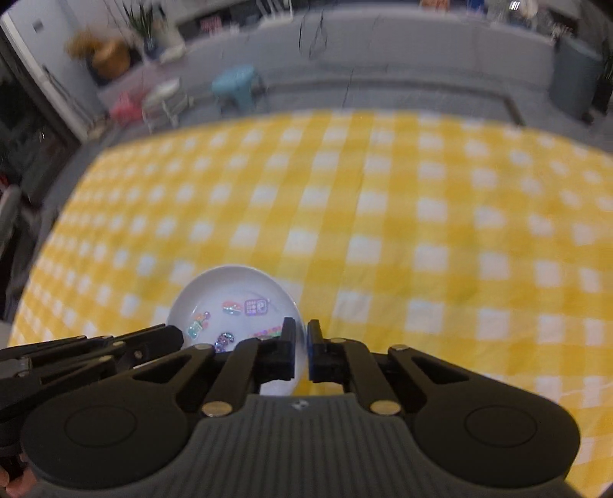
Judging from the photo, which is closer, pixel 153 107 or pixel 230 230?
pixel 230 230

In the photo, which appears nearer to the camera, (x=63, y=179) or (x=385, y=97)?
(x=385, y=97)

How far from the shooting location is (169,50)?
1.414m

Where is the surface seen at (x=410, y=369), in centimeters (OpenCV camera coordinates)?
(3.1, 3.2, 7.4)

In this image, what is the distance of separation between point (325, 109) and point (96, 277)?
1056 millimetres

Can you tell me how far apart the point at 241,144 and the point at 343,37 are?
1.189 metres

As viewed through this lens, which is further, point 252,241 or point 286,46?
point 286,46

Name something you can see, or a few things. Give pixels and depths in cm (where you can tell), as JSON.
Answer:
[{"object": "light blue stool", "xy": [238, 86], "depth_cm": 113.1}, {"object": "grey bin", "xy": [575, 77]}]

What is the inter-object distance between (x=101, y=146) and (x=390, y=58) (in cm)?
204.1

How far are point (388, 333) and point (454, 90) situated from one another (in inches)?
49.90

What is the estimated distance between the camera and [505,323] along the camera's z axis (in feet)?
0.645

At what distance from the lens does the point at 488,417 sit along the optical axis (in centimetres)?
4.6

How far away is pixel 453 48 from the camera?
95.1cm

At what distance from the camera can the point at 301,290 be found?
0.851 ft

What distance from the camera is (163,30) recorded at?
1292mm

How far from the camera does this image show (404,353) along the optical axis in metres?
0.086

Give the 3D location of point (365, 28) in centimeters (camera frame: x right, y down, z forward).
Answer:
(29.9, -109.4, 102.2)

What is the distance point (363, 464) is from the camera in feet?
0.132
